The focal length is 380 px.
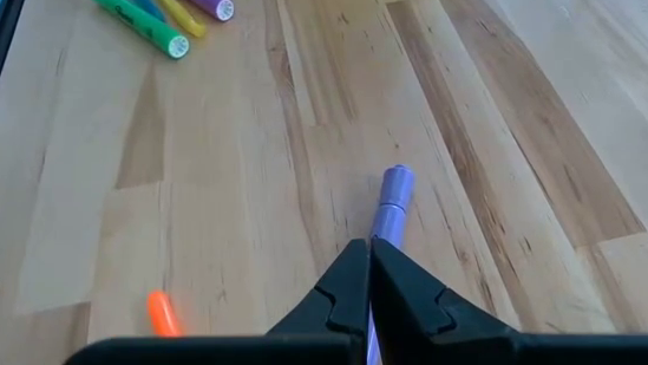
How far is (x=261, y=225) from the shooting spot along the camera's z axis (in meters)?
0.227

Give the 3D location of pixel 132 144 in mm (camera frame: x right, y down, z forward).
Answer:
(-131, -26, 265)

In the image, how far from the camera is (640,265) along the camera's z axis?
19.4cm

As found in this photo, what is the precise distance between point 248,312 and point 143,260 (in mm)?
71

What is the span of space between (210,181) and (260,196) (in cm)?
3.6

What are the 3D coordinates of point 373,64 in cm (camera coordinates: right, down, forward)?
(3.7, -8.8, 28.4)

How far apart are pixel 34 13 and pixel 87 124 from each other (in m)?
0.162

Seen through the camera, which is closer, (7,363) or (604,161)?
(7,363)

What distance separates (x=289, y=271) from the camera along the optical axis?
0.692 ft

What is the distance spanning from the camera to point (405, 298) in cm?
6.8

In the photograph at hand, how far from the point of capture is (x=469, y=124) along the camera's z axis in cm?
24.9

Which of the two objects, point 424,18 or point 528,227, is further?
point 424,18

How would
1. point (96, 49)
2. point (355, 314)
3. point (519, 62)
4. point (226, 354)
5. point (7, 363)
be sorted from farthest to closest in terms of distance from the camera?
point (96, 49)
point (519, 62)
point (7, 363)
point (355, 314)
point (226, 354)

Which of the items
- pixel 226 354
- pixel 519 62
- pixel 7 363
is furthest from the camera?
pixel 519 62

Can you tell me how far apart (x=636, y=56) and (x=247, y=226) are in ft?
0.979

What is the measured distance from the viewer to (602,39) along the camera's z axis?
277 mm

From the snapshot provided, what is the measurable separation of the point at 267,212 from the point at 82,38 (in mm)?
242

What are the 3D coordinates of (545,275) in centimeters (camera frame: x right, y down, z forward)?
(11.8, 5.0, 19.7)

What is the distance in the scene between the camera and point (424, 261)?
0.206m

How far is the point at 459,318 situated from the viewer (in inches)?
2.38

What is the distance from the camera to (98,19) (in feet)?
1.112

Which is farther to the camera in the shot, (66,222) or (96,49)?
(96,49)
